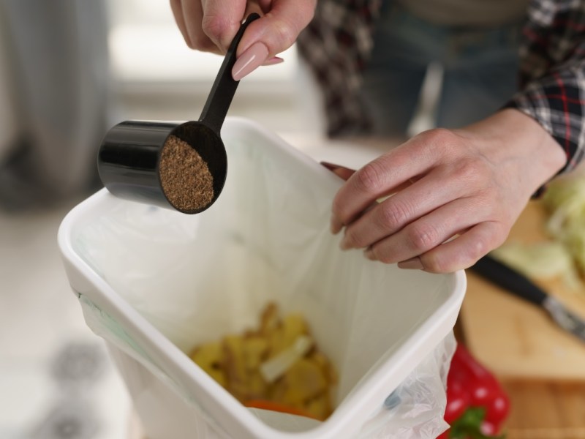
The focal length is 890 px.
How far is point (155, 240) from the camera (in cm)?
44.4
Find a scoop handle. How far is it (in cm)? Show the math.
Position in the image: (224, 85)
Edge pixels: (209, 127), (253, 13)
Apparent size = √((253 - 209)² + (127 - 13)²) = 122 px
Actual size ≈ 5.4 cm
Depth = focal length · actual size / apparent size = 890 · 5.4 / 122 = 39.4 cm
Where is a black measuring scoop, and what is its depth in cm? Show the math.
Position in the image: (173, 151)
Edge pixels: (125, 198), (258, 17)
Apparent size = √((258 - 125)² + (198 - 17)²) = 225 px
Actual size ≈ 9.7 cm
Depth = focal length · actual size / apparent size = 890 · 9.7 / 225 = 38.4 cm
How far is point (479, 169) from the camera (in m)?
0.387
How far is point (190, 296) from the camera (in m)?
0.478
